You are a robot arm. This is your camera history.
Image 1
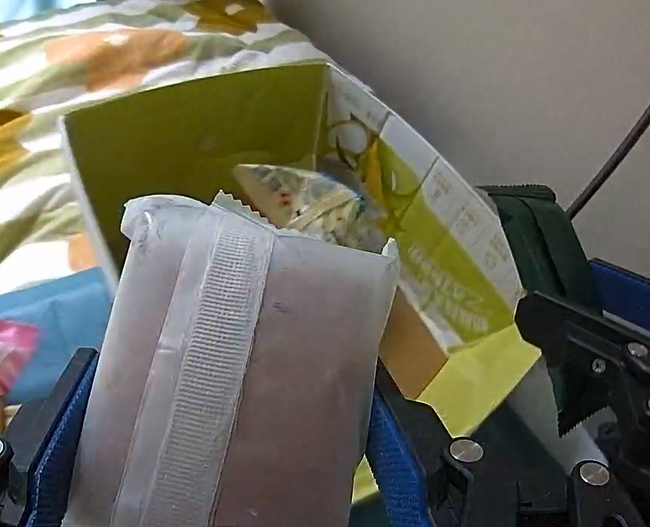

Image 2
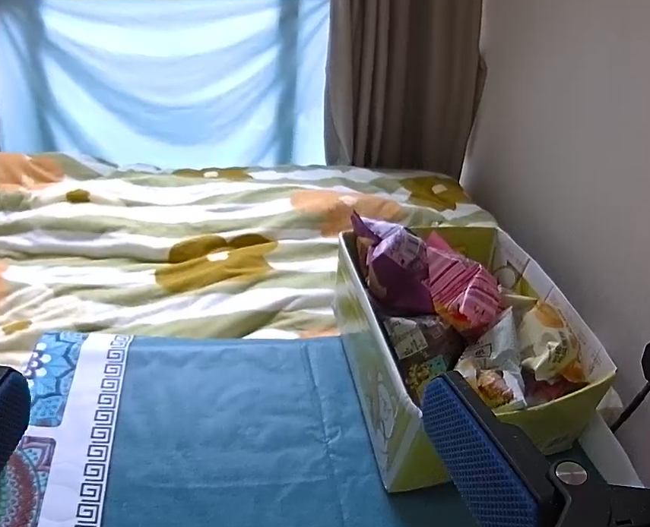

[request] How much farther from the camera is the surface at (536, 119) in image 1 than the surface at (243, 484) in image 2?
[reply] 36.0 centimeters
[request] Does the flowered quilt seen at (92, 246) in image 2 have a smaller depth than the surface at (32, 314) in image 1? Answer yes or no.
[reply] no
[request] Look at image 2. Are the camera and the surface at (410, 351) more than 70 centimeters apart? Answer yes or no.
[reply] no
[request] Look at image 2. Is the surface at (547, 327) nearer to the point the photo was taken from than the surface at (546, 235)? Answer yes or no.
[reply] yes
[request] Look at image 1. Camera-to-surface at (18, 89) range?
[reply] 66.0 centimeters
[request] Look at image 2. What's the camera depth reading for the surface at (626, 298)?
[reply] 92.7 centimeters
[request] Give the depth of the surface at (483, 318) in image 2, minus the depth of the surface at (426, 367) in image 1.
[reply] 9.1 centimeters
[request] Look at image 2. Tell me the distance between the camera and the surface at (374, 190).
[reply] 137.8 centimeters
